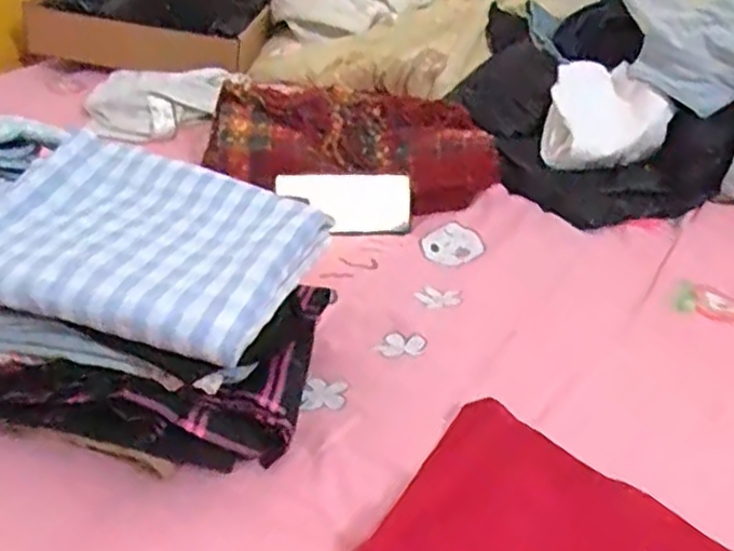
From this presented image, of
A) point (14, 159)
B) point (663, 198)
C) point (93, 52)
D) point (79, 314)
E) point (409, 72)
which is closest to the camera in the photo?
point (79, 314)

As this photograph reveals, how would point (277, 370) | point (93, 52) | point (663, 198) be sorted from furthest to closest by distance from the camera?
point (93, 52), point (663, 198), point (277, 370)

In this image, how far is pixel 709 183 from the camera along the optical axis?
892mm

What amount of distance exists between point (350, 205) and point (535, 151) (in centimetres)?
28.2

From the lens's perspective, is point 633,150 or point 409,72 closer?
point 633,150

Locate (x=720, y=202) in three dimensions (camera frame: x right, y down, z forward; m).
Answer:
(0.431, -0.089, 0.886)

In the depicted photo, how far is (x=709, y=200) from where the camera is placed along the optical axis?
89.2 cm

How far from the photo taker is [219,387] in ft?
1.598

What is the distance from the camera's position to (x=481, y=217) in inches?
33.75

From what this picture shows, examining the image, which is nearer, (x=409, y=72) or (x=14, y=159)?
(x=14, y=159)

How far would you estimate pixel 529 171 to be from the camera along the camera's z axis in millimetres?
930

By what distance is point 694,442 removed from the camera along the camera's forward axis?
1.749ft

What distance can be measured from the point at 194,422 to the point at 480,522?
0.198 metres

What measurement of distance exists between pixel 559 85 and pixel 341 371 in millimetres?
589

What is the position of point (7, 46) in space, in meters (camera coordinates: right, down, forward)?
(-0.643, -0.408, 1.299)

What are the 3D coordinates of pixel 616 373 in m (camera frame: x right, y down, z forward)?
(0.207, 0.081, 0.601)

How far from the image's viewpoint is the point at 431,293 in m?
0.712

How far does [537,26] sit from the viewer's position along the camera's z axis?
3.717ft

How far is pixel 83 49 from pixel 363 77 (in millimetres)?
474

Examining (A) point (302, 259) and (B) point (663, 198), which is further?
(B) point (663, 198)

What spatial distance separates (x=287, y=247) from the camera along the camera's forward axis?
0.514 m

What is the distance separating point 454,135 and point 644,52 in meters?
0.321

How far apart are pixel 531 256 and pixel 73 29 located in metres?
0.851
